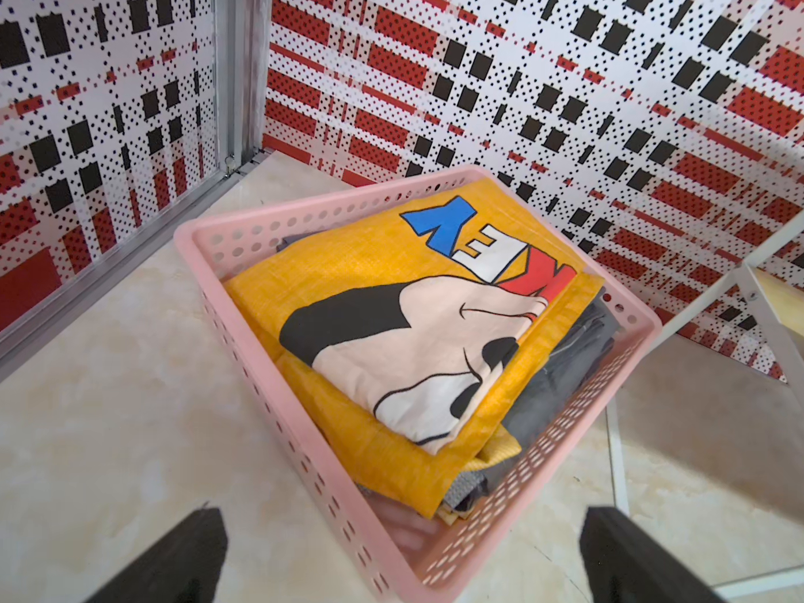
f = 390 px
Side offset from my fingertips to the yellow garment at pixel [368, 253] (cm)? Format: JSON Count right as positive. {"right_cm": -2.7}
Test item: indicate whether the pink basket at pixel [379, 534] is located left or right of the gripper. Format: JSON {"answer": "left"}
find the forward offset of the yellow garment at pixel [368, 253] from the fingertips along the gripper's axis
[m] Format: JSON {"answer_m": 0.226}
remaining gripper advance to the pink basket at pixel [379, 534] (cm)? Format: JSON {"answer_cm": 5.1}
